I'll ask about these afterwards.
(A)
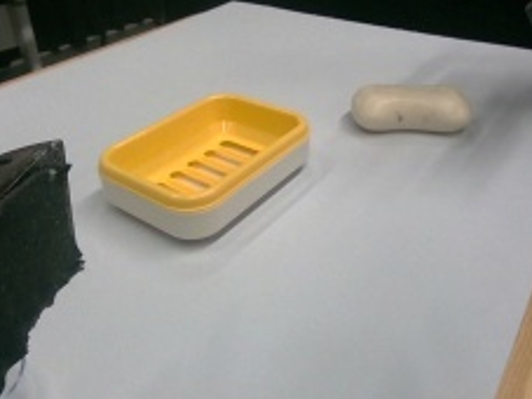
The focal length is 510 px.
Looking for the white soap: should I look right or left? Right.
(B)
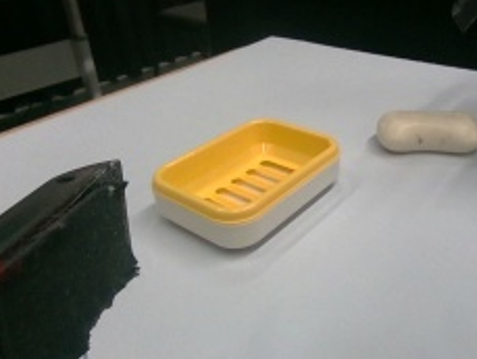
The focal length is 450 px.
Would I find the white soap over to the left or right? Right.
